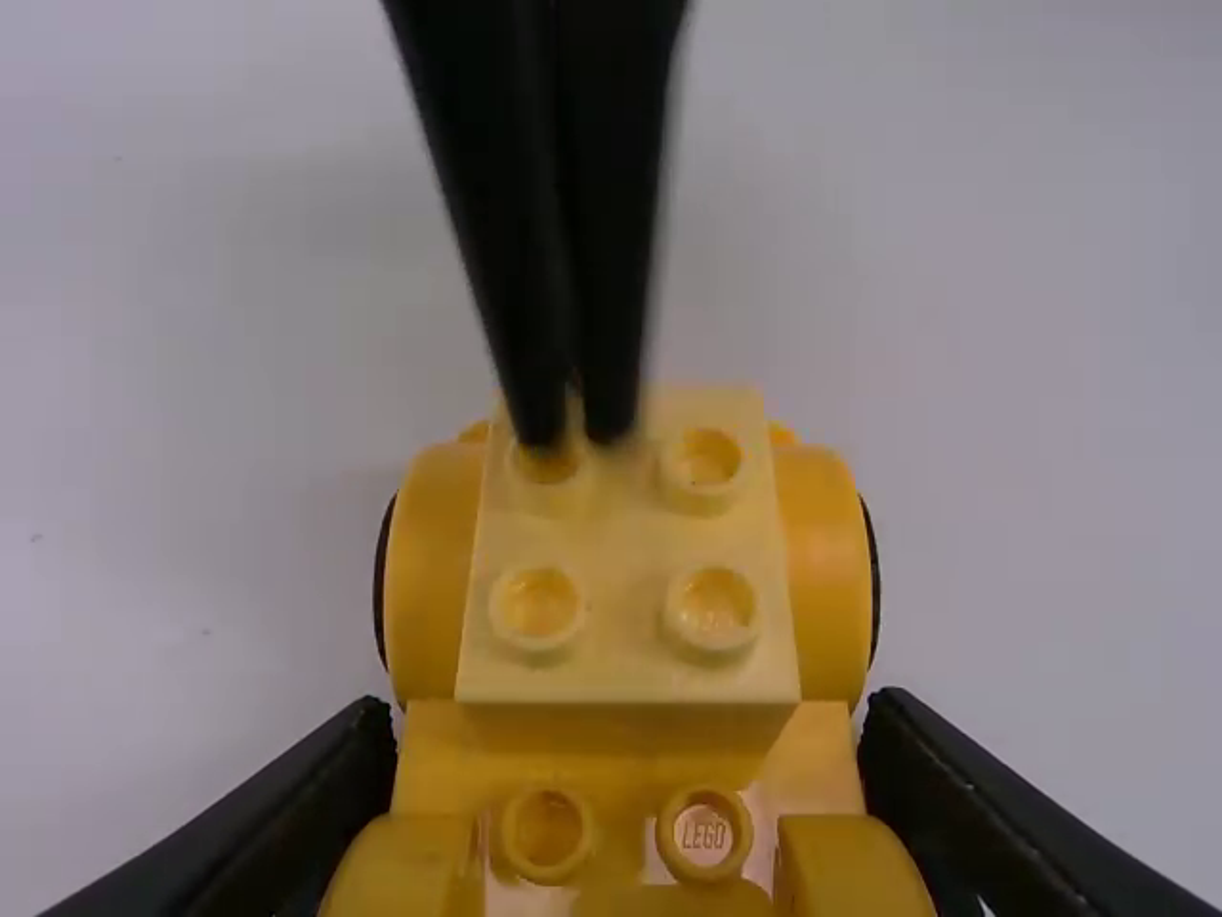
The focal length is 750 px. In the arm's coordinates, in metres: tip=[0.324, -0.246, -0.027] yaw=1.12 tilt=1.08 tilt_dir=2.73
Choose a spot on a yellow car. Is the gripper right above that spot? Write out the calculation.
Yellow car: pixel (634, 575)
Where the gripper would land: (631, 736)
Offset right in the picture ≈ 0.002 m
Offset up in the picture ≈ 0.007 m
Picture right, in the arm's axes = (cos(yaw), sin(yaw)) = (cos(1.12), sin(1.12)) = (0.436, 0.900)
Picture up, in the arm's axes = (-sin(yaw), cos(yaw)) = (-0.900, 0.436)
Move = offset right × picture right + offset up × picture up = 0.002 × (0.436, 0.900) + 0.007 × (-0.900, 0.436) = (-0.005, 0.005) m
Target = tip + move = (0.324, -0.246) + (-0.005, 0.005) = (0.319, -0.241) m
Length of the move = √((-0.005)² + 0.005²) = 0.007 m
Lined up (within 0.02 m)? 0.007 < 0.02, so yes
